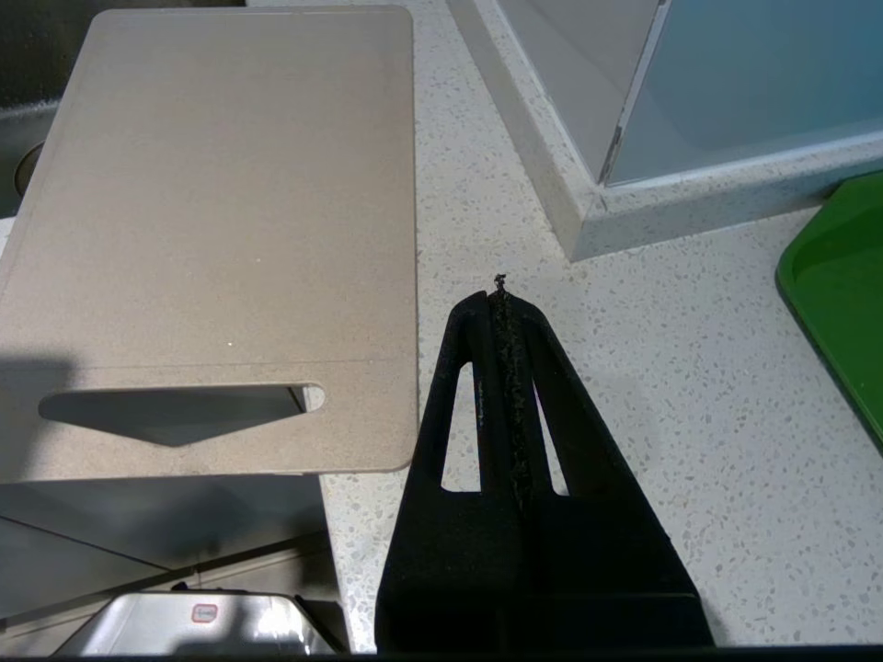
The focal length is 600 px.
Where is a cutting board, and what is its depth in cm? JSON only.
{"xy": [201, 297], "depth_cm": 34.8}
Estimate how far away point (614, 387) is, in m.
0.321
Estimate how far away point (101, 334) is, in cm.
33.8
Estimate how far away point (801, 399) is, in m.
0.315
